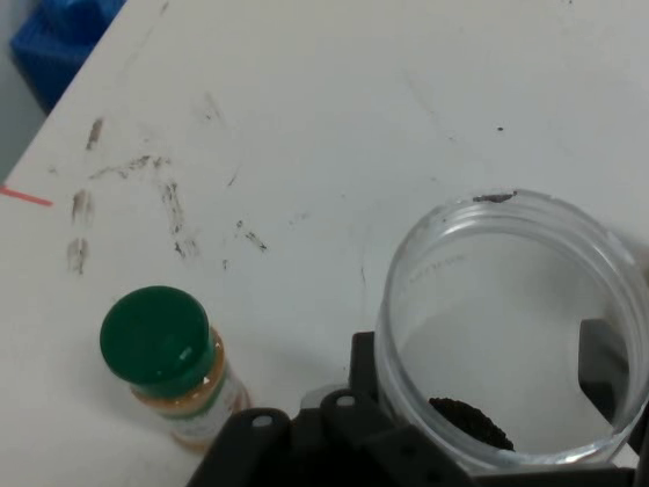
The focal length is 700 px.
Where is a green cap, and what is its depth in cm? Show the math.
Position in the image: (155, 333)
Edges: (114, 306), (205, 374)
Span in the image = √((205 − 114)² + (374 − 306)²) = 114 px
Physical span ≈ 3.9 cm
Distance from the camera = focal length × physical span / span in the image = 700 × 3.9 / 114 = 23.9 cm
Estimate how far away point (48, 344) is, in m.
0.348
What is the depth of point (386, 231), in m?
0.378
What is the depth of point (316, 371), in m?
0.341
